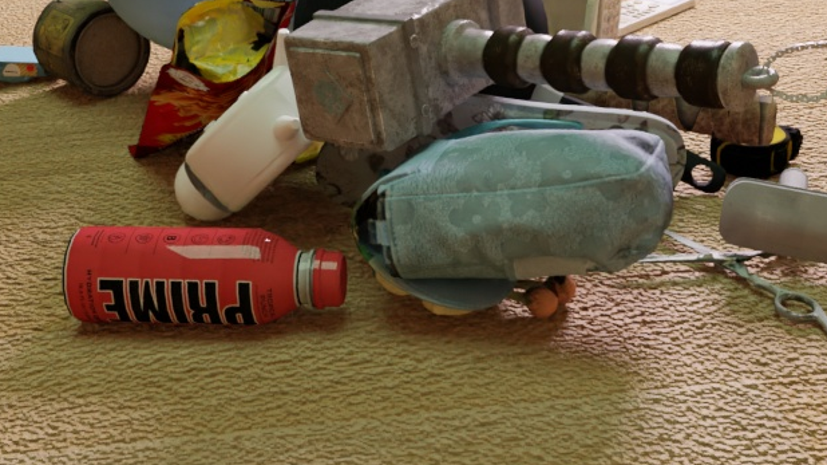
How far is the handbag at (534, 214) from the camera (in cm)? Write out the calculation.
Edge pixels: (360, 250), (668, 161)
Actual size across the line of sight: about 20.0 cm
Size in pixels = sqrt((668 - 360)^2 + (250 - 161)^2) = 321 px
Focal length: about 1230 px
Depth = focal length * actual size / size in pixels = 1230 * 20.0 / 321 = 76.6 cm
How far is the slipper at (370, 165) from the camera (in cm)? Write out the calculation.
Edge pixels: (316, 162), (684, 139)
Actual size across the line of sight: about 26.4 cm
Size in pixels = sqrt((684 - 316)^2 + (162 - 139)^2) = 369 px
Depth = focal length * actual size / size in pixels = 1230 * 26.4 / 369 = 88.0 cm
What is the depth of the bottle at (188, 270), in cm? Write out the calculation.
Edge pixels: (63, 275), (348, 275)
Actual size across the line of sight: about 18.2 cm
Size in pixels = 348 - 63 = 285 px
Depth = focal length * actual size / size in pixels = 1230 * 18.2 / 285 = 78.5 cm
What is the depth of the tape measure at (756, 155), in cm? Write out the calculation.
Edge pixels: (710, 156), (803, 140)
Actual size across the line of sight: about 7.3 cm
Size in pixels = sqrt((803 - 710)^2 + (156 - 140)^2) = 94 px
Depth = focal length * actual size / size in pixels = 1230 * 7.3 / 94 = 95.5 cm
